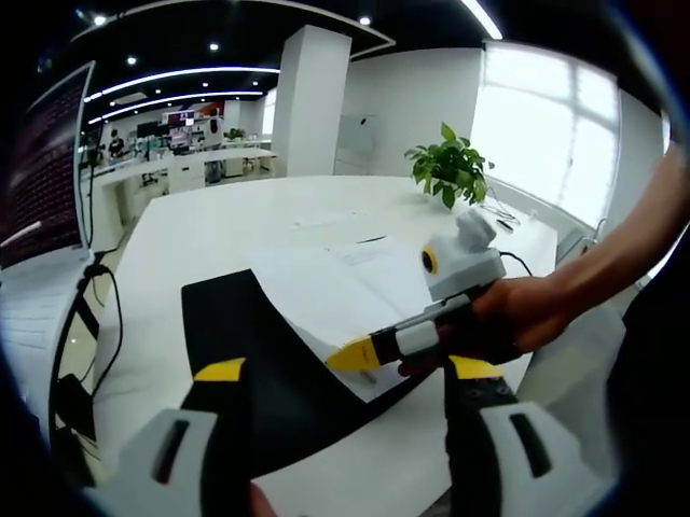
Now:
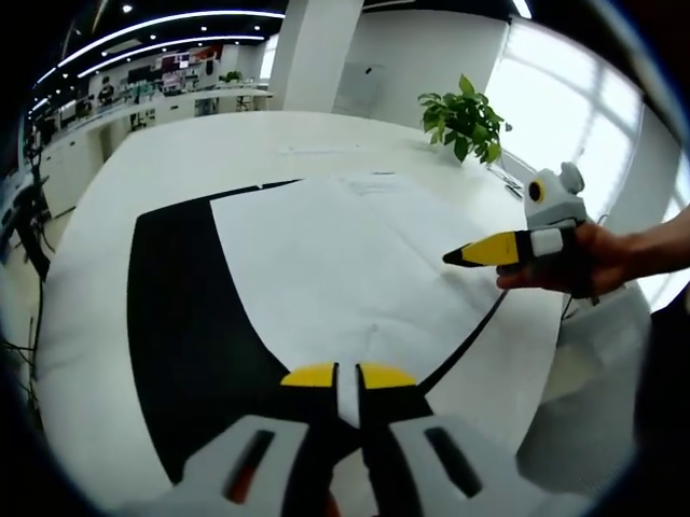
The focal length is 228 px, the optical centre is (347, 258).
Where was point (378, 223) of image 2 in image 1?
[367, 287]
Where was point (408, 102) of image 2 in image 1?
[401, 148]
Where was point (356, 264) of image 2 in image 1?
[349, 320]
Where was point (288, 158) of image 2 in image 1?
[296, 234]
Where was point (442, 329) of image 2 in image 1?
hidden
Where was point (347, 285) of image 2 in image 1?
[343, 335]
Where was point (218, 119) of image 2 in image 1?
[229, 189]
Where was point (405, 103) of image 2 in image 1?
[400, 148]
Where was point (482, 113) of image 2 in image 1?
[466, 156]
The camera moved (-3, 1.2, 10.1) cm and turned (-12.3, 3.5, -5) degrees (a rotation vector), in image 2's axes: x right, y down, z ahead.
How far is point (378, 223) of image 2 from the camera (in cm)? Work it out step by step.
Match in image 1: (367, 287)
Lens distortion: small
With the camera's turn undone = (367, 287) rotated by (12.3, -3.5, 5) degrees = (352, 239)
Disparity in x = 352 - 378 = -26 px
Pixels from centre = 352 - 347 = 5 px
Depth = (focal length * move right - pixels from centre * move ahead) / disparity = (228 * (-3) - 5 * 10.1) / (-26) = (-684 - 50.5) / (-26) = -734.5 / (-26) = 28.2 cm
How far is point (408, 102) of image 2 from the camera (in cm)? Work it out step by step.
Match in image 1: (401, 148)
Lens distortion: too large to triangulate
Depth ≈ 229.0 cm
